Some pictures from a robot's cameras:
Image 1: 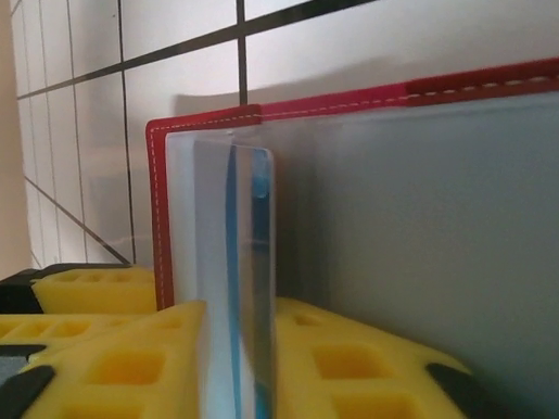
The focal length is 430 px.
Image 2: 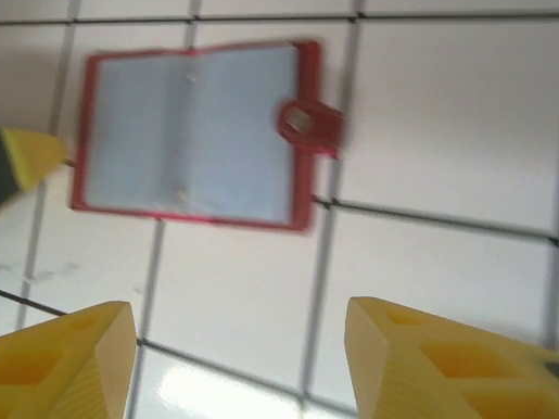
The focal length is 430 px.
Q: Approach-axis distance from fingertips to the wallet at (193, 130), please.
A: 16.4 cm.
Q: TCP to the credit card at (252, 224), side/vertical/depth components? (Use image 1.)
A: Travel 0.3 cm to the right, 1.6 cm up and 1.4 cm forward.
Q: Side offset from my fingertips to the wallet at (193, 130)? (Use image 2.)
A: 2.4 cm to the left.
